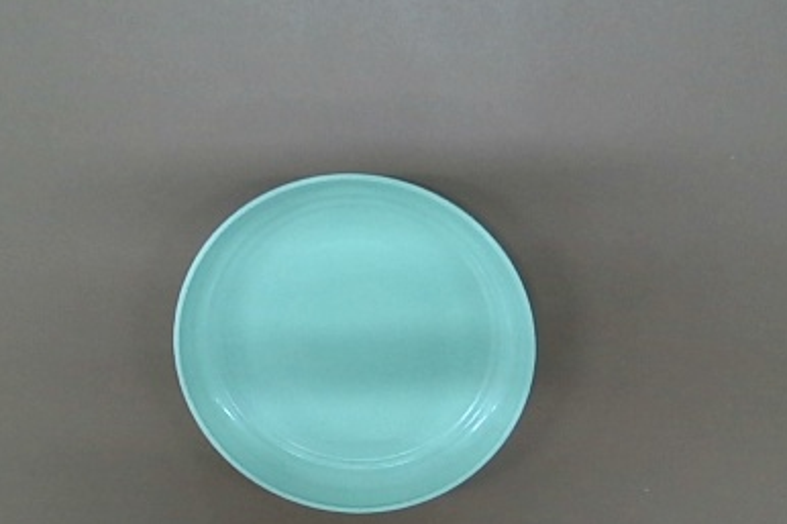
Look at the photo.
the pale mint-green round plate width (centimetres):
19.8
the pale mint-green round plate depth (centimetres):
44.9
